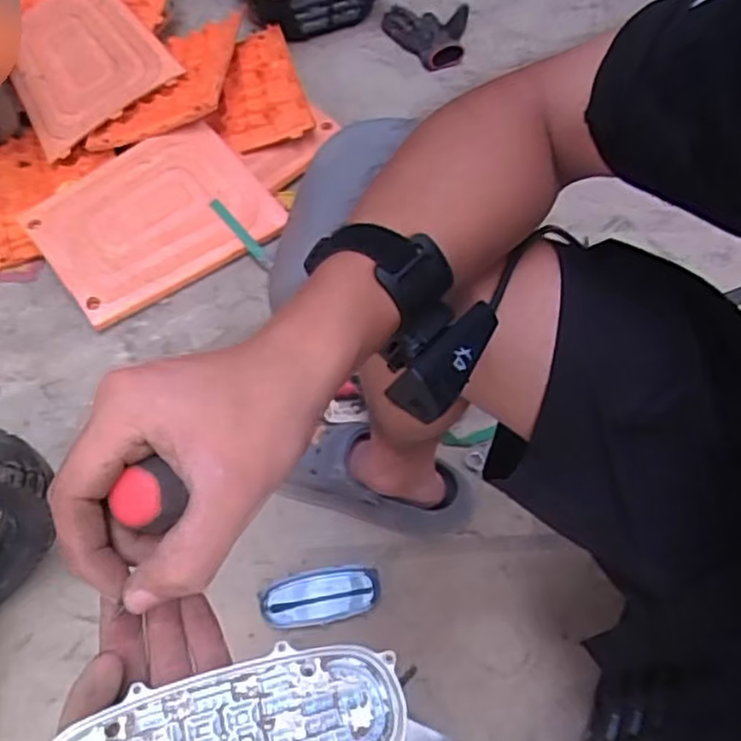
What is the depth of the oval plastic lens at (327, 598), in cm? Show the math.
Edge pixels: (260, 610), (380, 586)
Actual span ~ 13.4 cm
Apparent span = sqrt((380 - 260)**2 + (610 - 586)**2) = 122 px
Focal length ~ 680 px
Distance from the camera = focal length * actual span / apparent span = 680 * 13.4 / 122 = 74.7 cm
